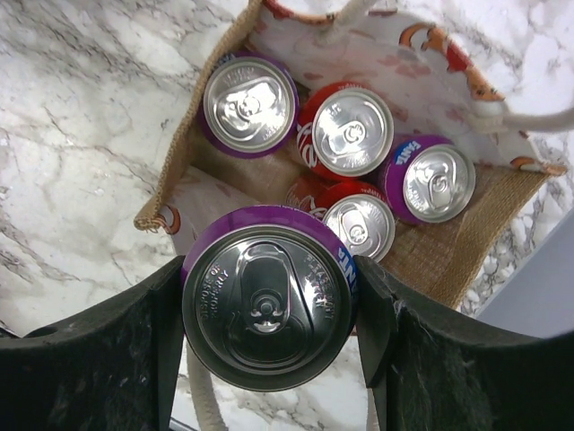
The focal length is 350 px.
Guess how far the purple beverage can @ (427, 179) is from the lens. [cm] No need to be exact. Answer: 24 cm
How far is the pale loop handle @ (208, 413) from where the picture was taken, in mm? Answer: 129 mm
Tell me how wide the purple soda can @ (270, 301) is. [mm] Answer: 57 mm
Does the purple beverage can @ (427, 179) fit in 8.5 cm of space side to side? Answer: yep
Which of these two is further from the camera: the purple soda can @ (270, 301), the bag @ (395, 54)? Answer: the bag
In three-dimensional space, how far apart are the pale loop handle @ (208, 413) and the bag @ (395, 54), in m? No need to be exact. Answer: 0.21 m
